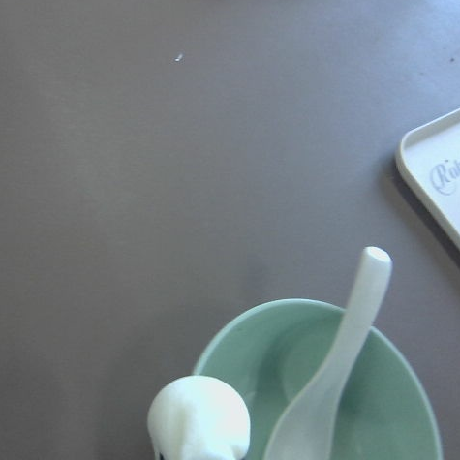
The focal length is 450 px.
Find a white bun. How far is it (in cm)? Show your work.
Location: (201, 417)
Endpoints: (147, 417), (249, 417)
Span in pixels = 249 − 147 = 102 px
Real span ≈ 4.1 cm
Depth = focal length × real span / span in pixels = 450 × 4.1 / 102 = 18.1 cm
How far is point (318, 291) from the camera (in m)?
0.310
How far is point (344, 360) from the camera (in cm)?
24.4
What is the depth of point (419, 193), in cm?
35.9
